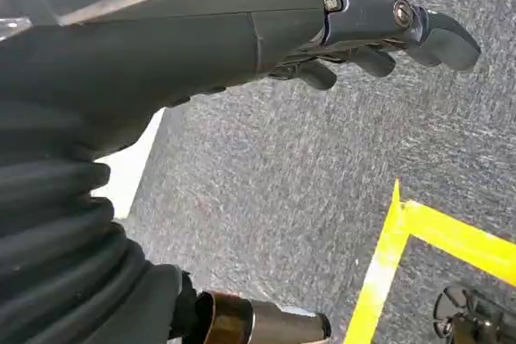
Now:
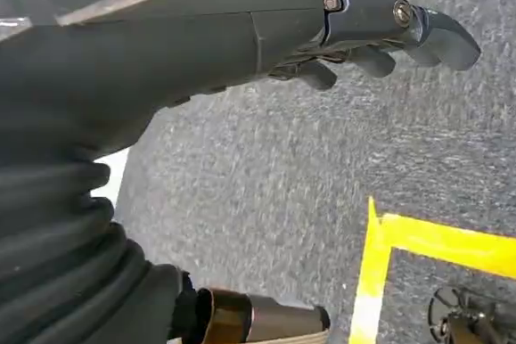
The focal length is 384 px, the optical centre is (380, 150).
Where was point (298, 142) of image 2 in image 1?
[334, 110]
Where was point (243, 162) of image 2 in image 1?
[278, 120]
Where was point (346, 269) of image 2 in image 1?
[361, 246]
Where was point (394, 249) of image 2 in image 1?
[411, 237]
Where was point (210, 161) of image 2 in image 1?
[246, 113]
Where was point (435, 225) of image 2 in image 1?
[457, 221]
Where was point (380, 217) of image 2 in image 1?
[403, 202]
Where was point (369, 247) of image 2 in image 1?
[387, 229]
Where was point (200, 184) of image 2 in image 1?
[234, 133]
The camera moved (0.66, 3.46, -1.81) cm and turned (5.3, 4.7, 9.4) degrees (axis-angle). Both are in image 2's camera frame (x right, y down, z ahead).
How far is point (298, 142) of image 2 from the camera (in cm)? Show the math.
Match in image 1: (334, 110)
Lens distortion: small
Without the rotation = (334, 110) rotated by (-5.3, -4.7, -9.4) degrees = (299, 156)
Disparity in y = 156 - 142 = 14 px
Pixels from centre = 156 - 150 = 6 px
Depth = (focal length × move down - pixels from centre × move ahead) / disparity = (384 × 3.46 - 6 × (-1.81)) / 14 = (1328.64 - (-10.86)) / 14 = 1339.5 / 14 = 95.7 cm
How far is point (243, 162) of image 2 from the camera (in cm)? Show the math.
Match in image 1: (278, 120)
Lens distortion: small
Without the rotation = (278, 120) rotated by (-5.3, -4.7, -9.4) degrees = (243, 175)
Disparity in y = 175 - 162 = 13 px
Pixels from centre = 175 - 150 = 25 px
Depth = (focal length × move down - pixels from centre × move ahead) / disparity = (384 × 3.46 - 25 × (-1.81)) / 13 = (1328.64 - (-45.25)) / 13 = 1373.89 / 13 = 105.7 cm
